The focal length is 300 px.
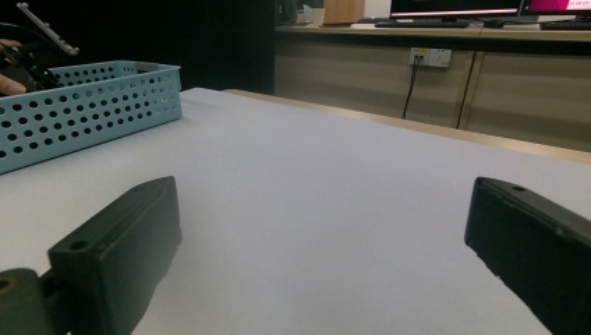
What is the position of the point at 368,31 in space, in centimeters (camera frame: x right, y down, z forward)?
(34.4, -63.3, 141.0)

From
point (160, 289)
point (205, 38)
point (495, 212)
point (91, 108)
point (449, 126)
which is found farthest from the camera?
point (449, 126)

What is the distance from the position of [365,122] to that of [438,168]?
0.552 ft

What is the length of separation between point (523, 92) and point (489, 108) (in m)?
0.128

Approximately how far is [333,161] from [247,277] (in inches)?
7.60

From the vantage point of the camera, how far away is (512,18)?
54.92 inches

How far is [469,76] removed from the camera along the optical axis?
130.9 cm

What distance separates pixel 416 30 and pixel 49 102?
136.6 cm

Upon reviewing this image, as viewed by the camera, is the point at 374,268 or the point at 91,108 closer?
the point at 374,268

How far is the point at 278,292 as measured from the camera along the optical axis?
7.81 inches

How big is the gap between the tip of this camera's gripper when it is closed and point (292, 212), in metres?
0.166

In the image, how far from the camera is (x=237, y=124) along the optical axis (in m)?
0.485

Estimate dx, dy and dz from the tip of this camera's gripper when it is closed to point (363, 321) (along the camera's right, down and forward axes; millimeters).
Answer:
(31, 85, 66)

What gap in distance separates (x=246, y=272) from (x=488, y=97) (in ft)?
4.747

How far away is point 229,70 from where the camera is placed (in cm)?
125.9

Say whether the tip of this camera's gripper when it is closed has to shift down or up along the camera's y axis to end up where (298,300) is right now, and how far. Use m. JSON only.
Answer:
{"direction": "down", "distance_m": 0.079}

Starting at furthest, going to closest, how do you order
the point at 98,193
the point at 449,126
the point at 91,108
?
the point at 449,126 → the point at 91,108 → the point at 98,193

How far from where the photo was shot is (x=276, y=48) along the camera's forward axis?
71.33 inches

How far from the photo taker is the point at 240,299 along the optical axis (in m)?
0.194

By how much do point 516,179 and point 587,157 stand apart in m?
0.170

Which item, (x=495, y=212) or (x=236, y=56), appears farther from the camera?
(x=236, y=56)

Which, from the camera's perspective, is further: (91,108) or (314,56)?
(314,56)

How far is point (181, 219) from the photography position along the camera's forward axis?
0.881ft

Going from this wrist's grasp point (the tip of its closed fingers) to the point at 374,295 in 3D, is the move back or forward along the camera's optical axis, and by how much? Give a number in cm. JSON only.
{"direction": "forward", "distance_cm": 8.2}

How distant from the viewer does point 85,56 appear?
0.821 m

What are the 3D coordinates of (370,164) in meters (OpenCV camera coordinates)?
(0.088, -0.003, 0.356)

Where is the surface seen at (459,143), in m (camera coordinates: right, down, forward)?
(0.220, -0.032, 0.405)
